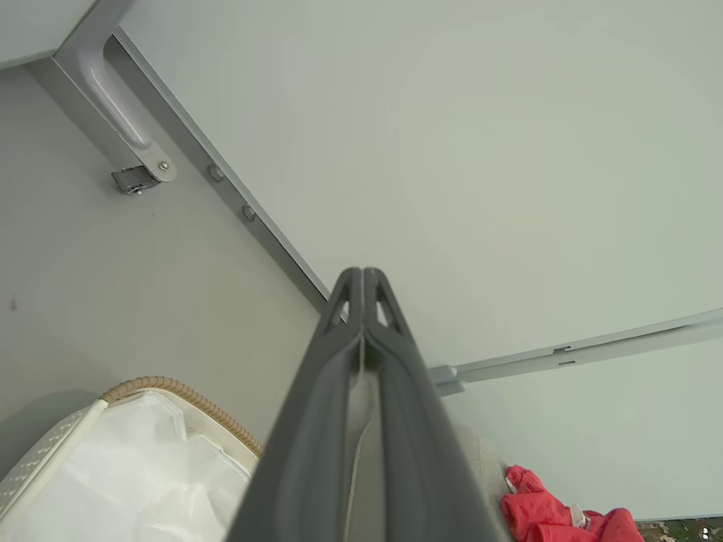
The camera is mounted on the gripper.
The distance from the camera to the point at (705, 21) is 16.1 in.
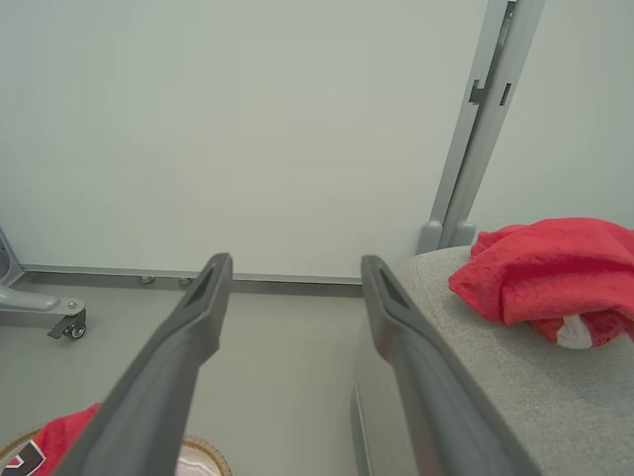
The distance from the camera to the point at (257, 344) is 26.6 in.
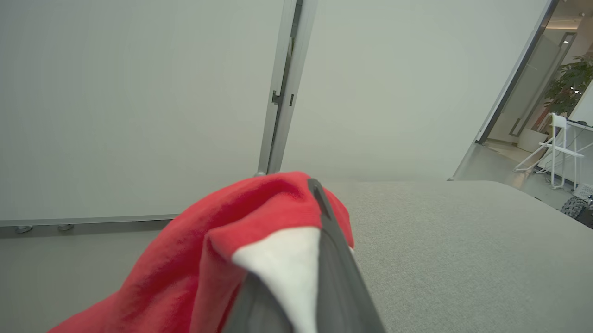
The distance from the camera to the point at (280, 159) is 30.3 in.
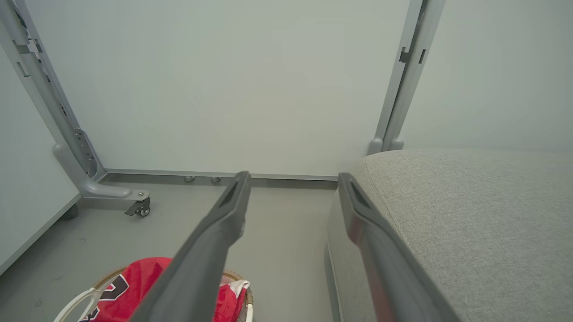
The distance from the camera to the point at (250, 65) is 23.2 in.
